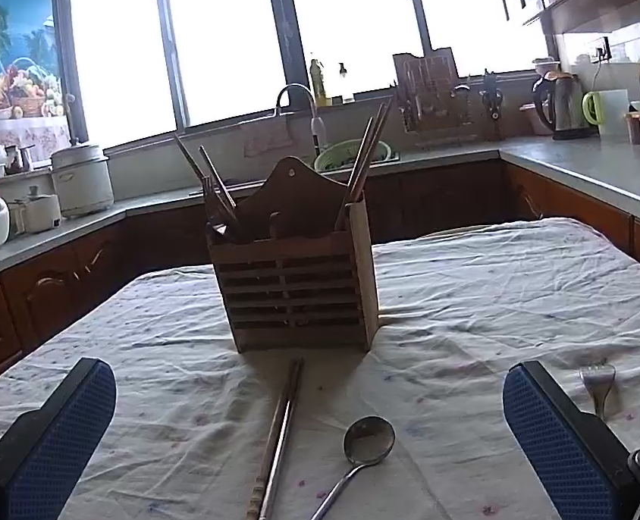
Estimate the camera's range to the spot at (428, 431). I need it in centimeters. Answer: Approximately 29.8 centimeters.
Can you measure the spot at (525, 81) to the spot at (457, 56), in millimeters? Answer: Approximately 379 millimeters.
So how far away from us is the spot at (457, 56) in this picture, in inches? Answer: Approximately 80.2 inches.
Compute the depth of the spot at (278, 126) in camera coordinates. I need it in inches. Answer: Approximately 82.1 inches.
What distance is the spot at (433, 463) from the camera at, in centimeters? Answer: Approximately 26.6 centimeters.
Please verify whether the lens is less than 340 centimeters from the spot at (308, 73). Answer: Yes.
